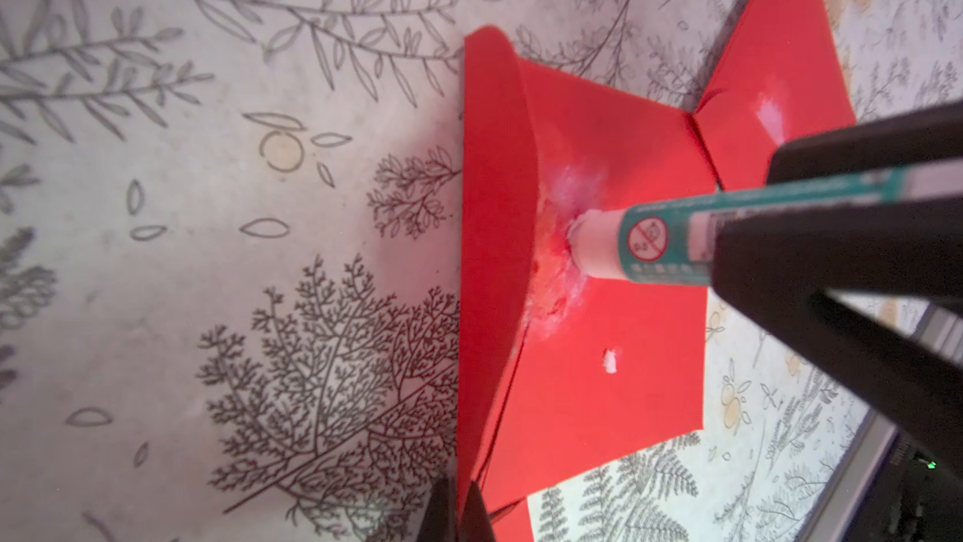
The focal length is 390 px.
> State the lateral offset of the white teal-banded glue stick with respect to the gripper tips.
1.6 inches right
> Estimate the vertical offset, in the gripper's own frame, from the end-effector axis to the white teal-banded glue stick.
2.2 inches up
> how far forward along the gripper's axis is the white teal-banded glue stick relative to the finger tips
0.6 inches
